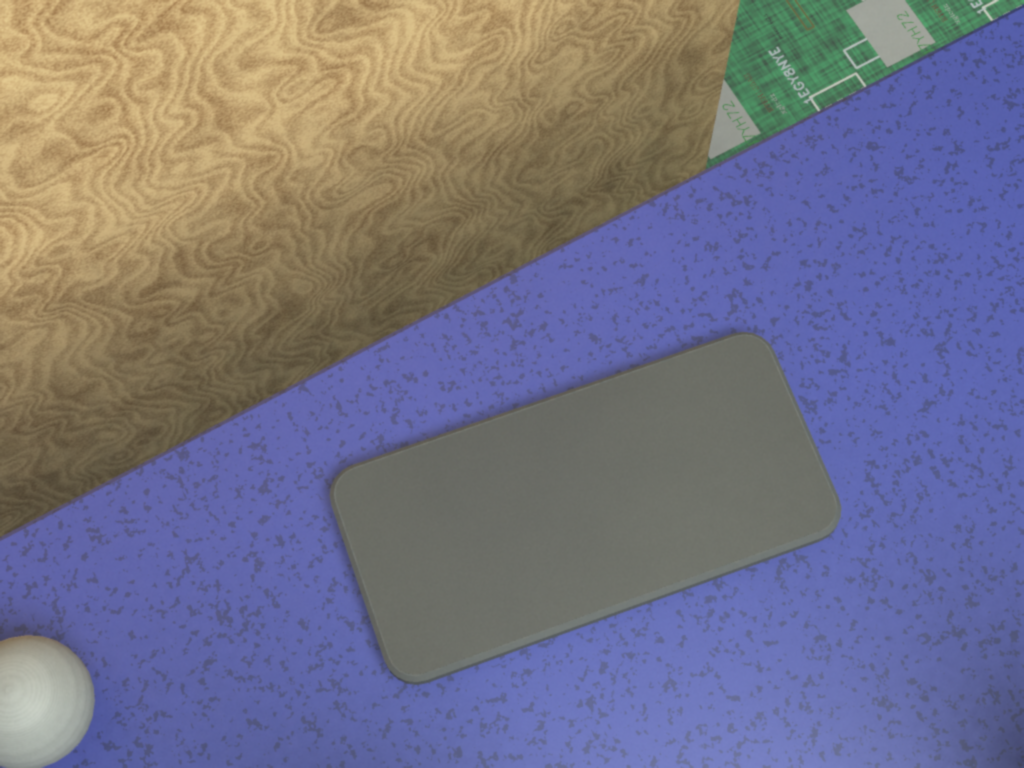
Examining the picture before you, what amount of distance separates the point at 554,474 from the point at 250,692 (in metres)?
0.117

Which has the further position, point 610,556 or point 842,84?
point 842,84

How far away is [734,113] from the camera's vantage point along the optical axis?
1.585 meters

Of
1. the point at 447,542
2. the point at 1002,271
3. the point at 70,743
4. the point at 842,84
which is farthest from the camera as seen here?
the point at 842,84

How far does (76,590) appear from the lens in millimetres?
581

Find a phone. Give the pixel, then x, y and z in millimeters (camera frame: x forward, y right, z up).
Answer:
(582, 506), at (581, 22, -39)

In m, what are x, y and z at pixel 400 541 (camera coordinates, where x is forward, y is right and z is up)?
(0.577, -0.035, -0.050)

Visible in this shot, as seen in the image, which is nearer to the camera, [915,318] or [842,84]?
[915,318]

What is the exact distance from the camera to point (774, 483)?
1.912 feet

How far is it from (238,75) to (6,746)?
347 mm

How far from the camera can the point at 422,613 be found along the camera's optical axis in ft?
1.868

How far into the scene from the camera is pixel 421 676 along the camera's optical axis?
22.17 inches

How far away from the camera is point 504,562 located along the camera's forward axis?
57.5 centimetres

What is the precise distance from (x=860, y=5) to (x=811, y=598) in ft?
3.732

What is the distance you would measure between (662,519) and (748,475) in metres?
0.031

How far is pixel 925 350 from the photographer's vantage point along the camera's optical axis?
60.6cm

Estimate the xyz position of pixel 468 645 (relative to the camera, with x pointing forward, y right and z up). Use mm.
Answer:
(566, -13, -81)

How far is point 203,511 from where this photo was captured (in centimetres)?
59.0
